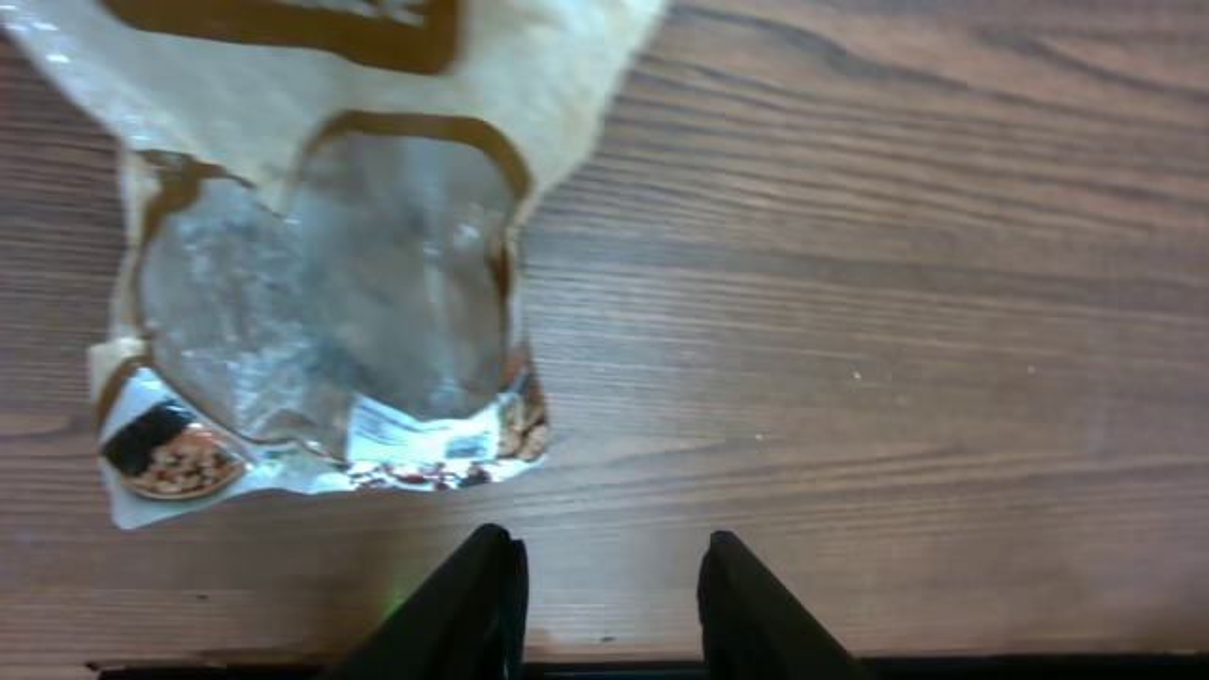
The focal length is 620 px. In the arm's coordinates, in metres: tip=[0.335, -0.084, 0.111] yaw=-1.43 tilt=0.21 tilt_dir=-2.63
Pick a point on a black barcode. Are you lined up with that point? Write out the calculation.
Black barcode: at (463, 446)
Where the gripper would land: (575, 217)
Offset right in the image ≈ -0.040 m
Offset up in the image ≈ -0.068 m
Image right, in the arm's axes = (cos(yaw), sin(yaw)) = (cos(-1.43), sin(-1.43)) = (0.140, -0.990)
Image up, in the arm's axes = (-sin(yaw), cos(yaw)) = (0.990, 0.140)
Move = offset right × image right + offset up × image up = -0.040 × (0.140, -0.990) + (-0.068) × (0.990, 0.140) = (-0.073, 0.030) m
Target = tip + move = (0.335, -0.084) + (-0.073, 0.030) = (0.262, -0.054) m
Distance to move = √((-0.073)² + 0.030²) = 0.079 m
Lined up (within 0.02 m)? 0.079 ≥ 0.02, so no
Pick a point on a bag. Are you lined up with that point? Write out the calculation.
Bag: at (354, 133)
Where the gripper would land: (575, 217)
Offset right in the image ≈ -0.049 m
Offset up in the image ≈ 0.040 m
Image right, in the arm's axes = (cos(yaw), sin(yaw)) = (cos(-1.43), sin(-1.43)) = (0.140, -0.990)
Image up, in the arm's axes = (-sin(yaw), cos(yaw)) = (0.990, 0.140)
Move = offset right × image right + offset up × image up = -0.049 × (0.140, -0.990) + 0.040 × (0.990, 0.140) = (0.033, 0.054) m
Target = tip + move = (0.335, -0.084) + (0.033, 0.054) = (0.368, -0.030) m
Distance to move = √(0.033² + 0.054²) = 0.063 m
Lined up (within 0.02 m)? 0.063 ≥ 0.02, so no
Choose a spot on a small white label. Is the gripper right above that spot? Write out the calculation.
Small white label: at (391, 437)
Where the gripper would land: (575, 217)
Offset right in the image ≈ -0.061 m
Offset up in the image ≈ -0.057 m
Image right, in the arm's axes = (cos(yaw), sin(yaw)) = (cos(-1.43), sin(-1.43)) = (0.140, -0.990)
Image up, in the arm's axes = (-sin(yaw), cos(yaw)) = (0.990, 0.140)
Move = offset right × image right + offset up × image up = -0.061 × (0.140, -0.990) + (-0.057) × (0.990, 0.140) = (-0.065, 0.052) m
Target = tip + move = (0.335, -0.084) + (-0.065, 0.052) = (0.270, -0.032) m
Distance to move = √((-0.065)² + 0.052²) = 0.083 m
Lined up (within 0.02 m)? 0.083 ≥ 0.02, so no
